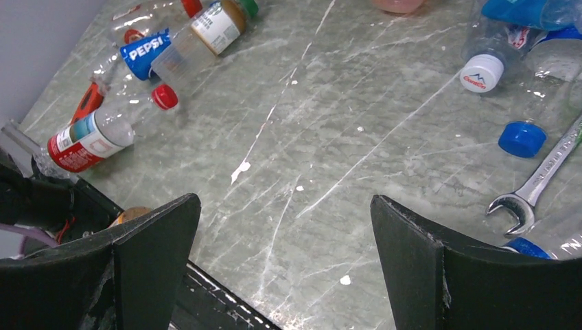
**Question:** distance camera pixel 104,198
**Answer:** 43.2 cm

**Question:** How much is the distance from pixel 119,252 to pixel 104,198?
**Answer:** 41.8 cm

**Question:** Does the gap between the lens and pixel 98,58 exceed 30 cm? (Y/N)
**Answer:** Y

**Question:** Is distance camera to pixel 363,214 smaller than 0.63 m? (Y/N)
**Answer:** Y

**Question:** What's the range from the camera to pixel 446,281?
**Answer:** 7.5 cm

